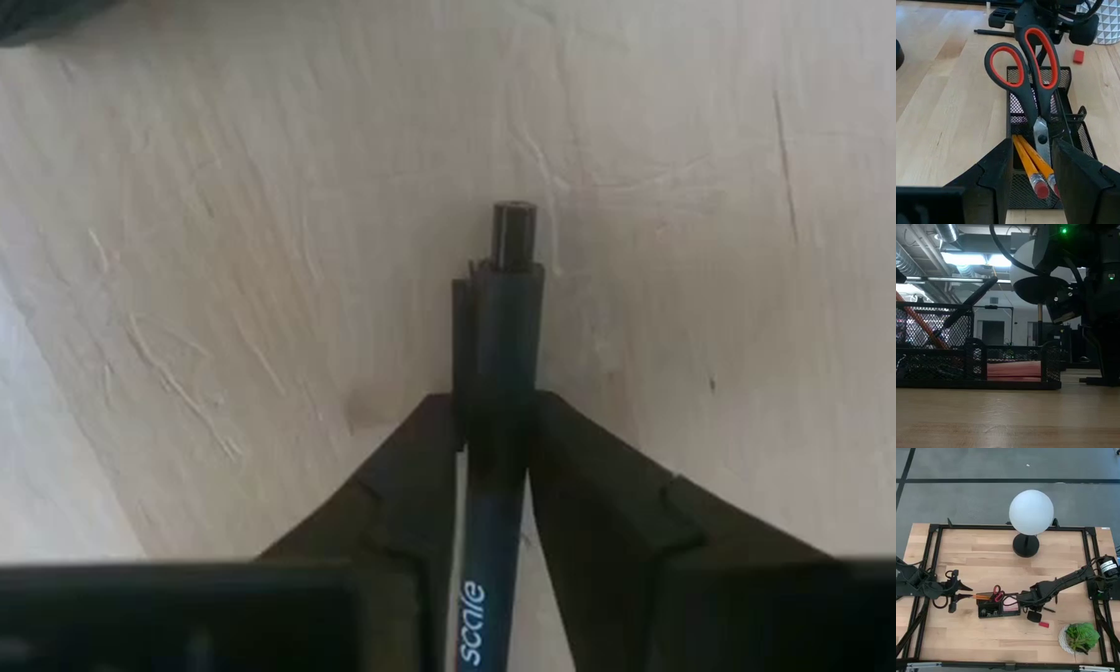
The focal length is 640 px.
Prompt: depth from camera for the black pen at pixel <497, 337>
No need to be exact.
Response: It's 85mm away.

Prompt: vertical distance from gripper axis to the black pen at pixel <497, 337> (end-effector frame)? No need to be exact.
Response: Go 23mm up.

